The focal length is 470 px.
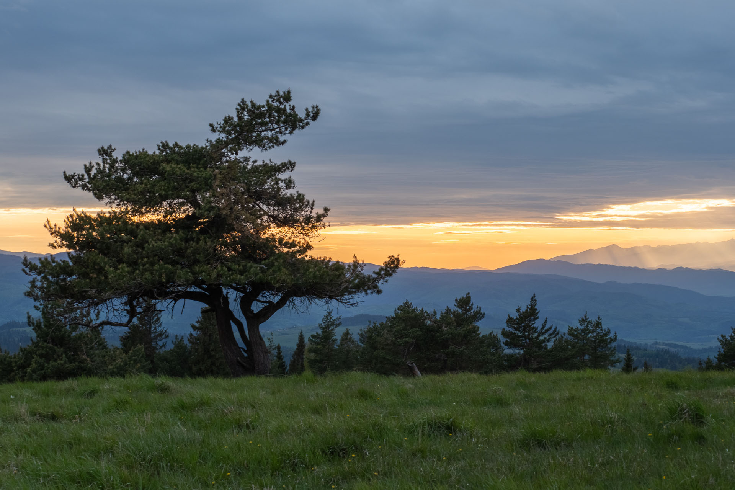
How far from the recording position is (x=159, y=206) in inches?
687

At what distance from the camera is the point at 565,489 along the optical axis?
14.5ft

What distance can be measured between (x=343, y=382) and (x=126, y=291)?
8546mm

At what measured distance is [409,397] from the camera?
948cm

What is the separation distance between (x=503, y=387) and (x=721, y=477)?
6664 millimetres

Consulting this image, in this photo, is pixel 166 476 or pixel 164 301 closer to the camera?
pixel 166 476

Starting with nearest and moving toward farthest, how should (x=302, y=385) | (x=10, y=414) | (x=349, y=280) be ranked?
(x=10, y=414) → (x=302, y=385) → (x=349, y=280)

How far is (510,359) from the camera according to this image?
200 ft

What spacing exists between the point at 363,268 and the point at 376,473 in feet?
47.1

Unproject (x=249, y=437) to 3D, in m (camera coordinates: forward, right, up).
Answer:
(6.24, -1.58, -2.58)

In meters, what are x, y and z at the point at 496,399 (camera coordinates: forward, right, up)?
(9.19, 2.54, -3.04)

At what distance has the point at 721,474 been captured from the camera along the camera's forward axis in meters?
4.54

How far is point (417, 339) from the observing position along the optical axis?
54.4 metres

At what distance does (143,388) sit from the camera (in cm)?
1081

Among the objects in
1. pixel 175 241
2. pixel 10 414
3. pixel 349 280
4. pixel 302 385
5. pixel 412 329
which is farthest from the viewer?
pixel 412 329

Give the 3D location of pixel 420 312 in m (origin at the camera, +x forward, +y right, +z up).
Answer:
(48.88, 5.55, -7.08)

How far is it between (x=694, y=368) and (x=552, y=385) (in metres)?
6.59

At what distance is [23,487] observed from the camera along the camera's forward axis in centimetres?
466

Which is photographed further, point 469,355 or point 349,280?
point 469,355

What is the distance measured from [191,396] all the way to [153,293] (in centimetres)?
969

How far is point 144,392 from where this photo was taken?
410 inches

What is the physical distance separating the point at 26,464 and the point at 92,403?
4211mm

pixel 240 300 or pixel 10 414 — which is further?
pixel 240 300
